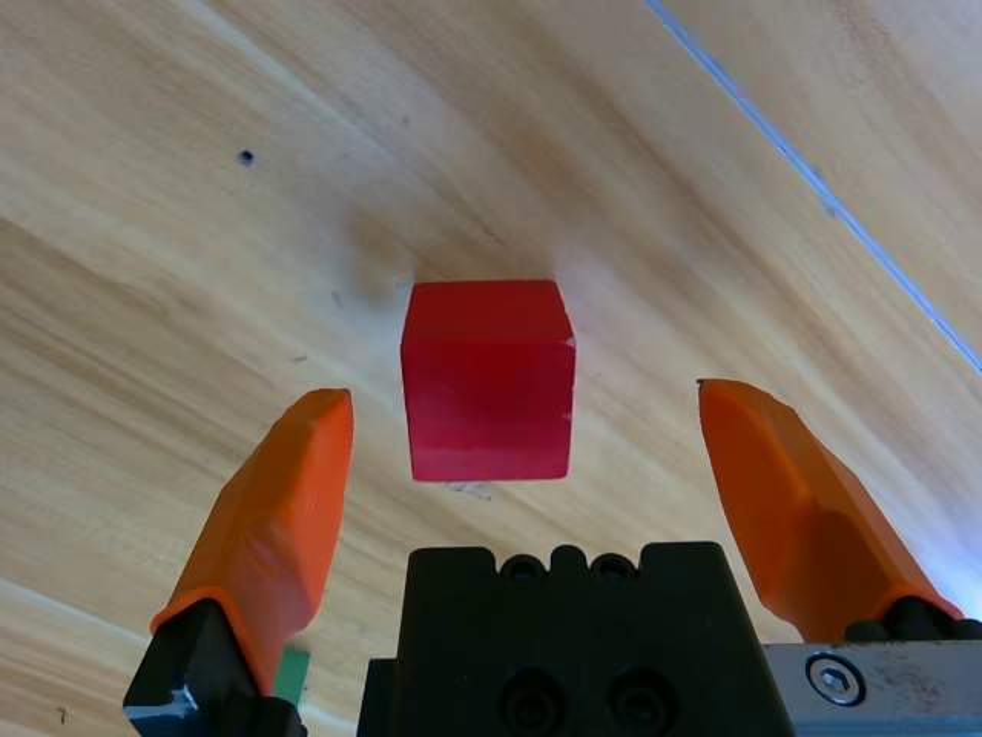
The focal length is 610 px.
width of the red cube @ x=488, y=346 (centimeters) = 3.9
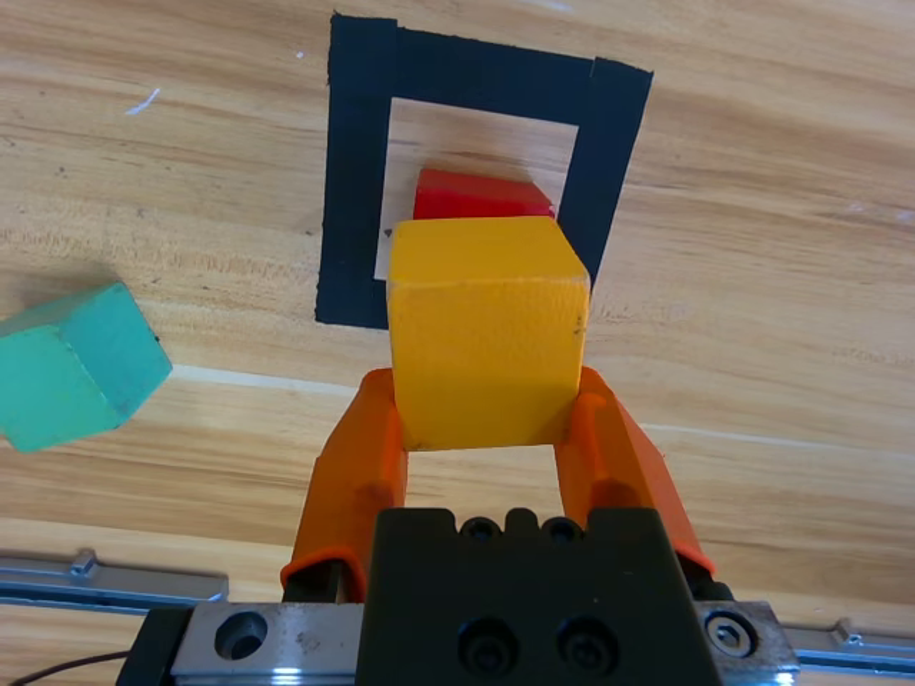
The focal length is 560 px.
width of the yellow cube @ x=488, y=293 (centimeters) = 4.0
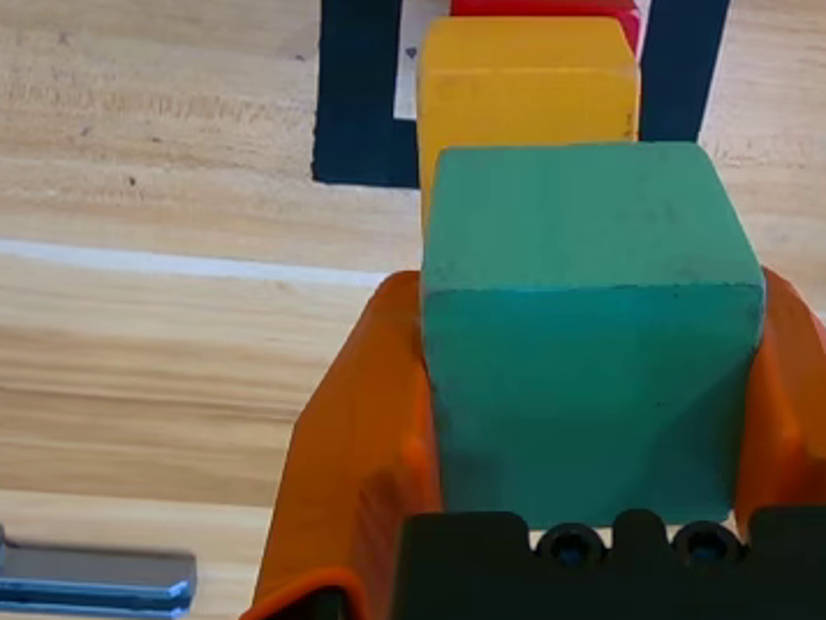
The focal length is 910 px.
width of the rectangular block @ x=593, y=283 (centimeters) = 4.1
